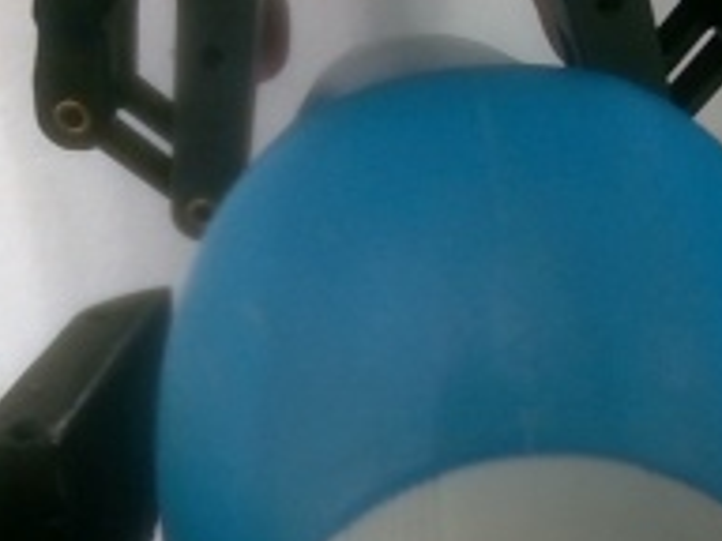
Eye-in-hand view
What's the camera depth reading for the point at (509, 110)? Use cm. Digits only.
7.2
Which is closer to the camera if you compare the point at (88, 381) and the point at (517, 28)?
point at (88, 381)
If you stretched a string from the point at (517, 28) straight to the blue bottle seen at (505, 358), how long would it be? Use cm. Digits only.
20.3
